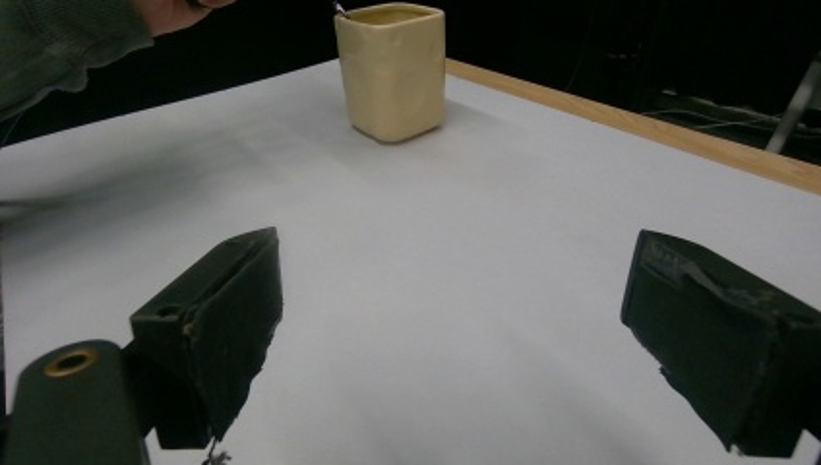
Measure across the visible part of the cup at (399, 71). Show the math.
True size ≈ 9.6 cm
Edges: (344, 79), (444, 65)
Size in the image = √((444 - 344)² + (79 - 65)²) = 101 px
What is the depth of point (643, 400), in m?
0.198
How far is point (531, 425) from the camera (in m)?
0.192
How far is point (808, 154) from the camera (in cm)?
151.4
